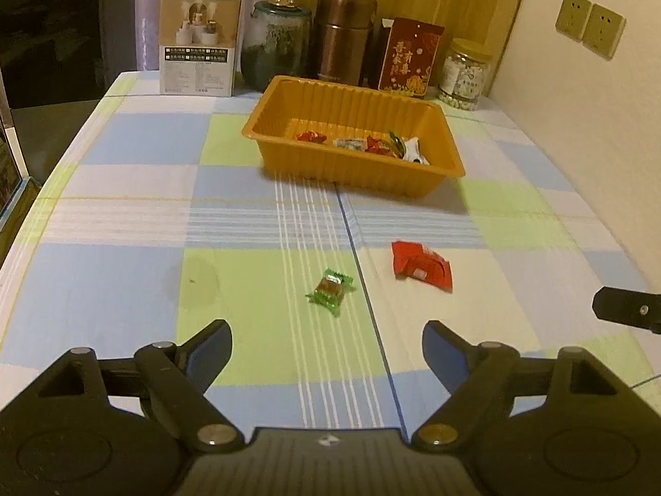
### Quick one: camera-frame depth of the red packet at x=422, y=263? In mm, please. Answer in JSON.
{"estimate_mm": 378}

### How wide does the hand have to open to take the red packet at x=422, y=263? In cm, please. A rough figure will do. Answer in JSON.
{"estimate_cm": 3}

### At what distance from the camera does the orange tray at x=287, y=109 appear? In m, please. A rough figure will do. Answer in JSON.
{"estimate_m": 0.59}

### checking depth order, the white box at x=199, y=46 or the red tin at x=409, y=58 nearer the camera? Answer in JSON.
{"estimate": "white box"}

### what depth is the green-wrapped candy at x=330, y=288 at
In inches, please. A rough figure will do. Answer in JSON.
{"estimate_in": 14}

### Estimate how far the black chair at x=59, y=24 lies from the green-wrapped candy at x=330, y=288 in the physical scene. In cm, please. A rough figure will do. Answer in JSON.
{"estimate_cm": 83}

